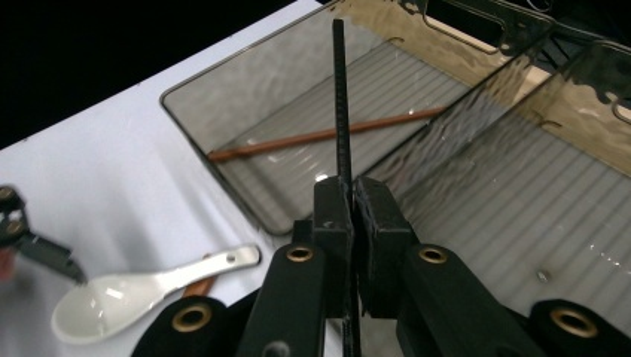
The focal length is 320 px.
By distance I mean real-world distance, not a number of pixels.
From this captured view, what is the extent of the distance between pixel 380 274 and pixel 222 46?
39.2 cm

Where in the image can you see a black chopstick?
(340, 97)

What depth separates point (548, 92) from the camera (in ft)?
0.734

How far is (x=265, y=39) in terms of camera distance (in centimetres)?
26.5

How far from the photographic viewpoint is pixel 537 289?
0.204 m

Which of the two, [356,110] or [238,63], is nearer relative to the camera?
[238,63]

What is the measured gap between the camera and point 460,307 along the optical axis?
5.4 centimetres

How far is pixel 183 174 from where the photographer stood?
0.954 ft

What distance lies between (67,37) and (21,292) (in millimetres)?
325

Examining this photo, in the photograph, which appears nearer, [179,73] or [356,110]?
[356,110]

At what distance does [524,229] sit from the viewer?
22.6cm

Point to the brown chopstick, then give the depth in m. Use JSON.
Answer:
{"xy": [320, 134], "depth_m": 0.289}

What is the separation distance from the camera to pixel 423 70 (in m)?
0.329

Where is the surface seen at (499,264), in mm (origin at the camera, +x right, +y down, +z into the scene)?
(123, 57, 215)

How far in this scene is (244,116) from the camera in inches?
11.81

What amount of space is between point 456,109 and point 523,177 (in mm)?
95

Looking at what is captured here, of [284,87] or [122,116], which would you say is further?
[122,116]

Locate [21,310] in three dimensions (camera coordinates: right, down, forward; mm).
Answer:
(-216, 97, 237)

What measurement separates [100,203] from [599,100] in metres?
0.409
